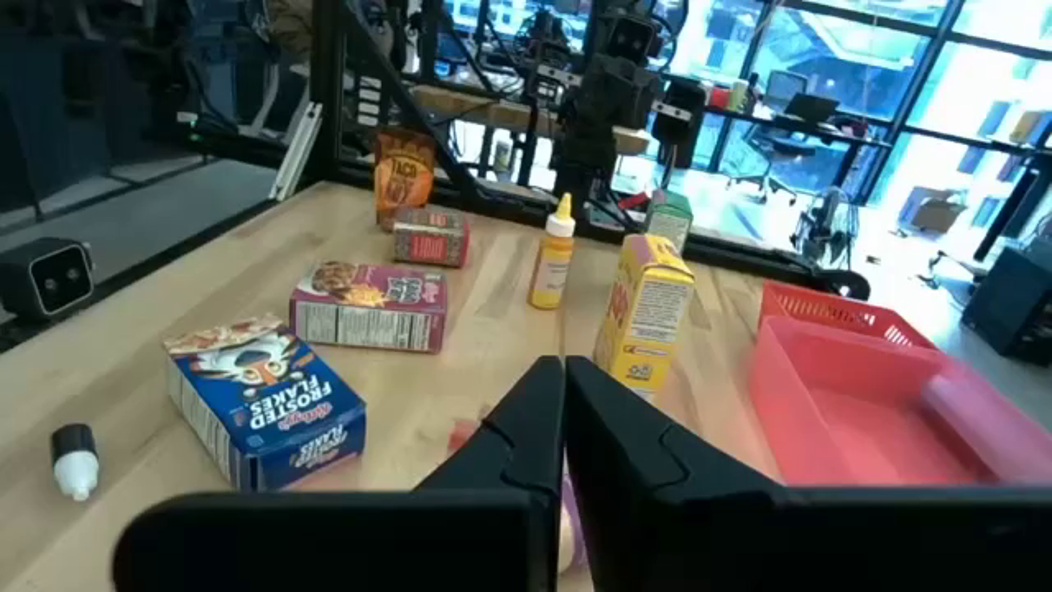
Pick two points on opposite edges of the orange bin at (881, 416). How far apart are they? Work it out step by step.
Physical span ≈ 19.9 cm
Edge pixels: (753, 400), (1006, 400)
Span in the image = 1006 − 753 = 253 px
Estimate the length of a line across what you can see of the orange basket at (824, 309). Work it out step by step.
Physical span ≈ 15.7 cm
Edge pixels: (762, 304), (907, 322)
Span in the image = √((907 − 762)² + (322 − 304)²) = 146 px
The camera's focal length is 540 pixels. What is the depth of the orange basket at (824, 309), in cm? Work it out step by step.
Depth = focal length × physical span / span in the image = 540 × 15.7 / 146 = 58.1 cm
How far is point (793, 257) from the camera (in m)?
0.81
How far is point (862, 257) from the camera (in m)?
3.54
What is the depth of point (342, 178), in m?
0.78
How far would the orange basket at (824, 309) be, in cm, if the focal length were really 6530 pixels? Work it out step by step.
Depth = focal length × physical span / span in the image = 6530 × 15.7 / 146 = 702.2 cm
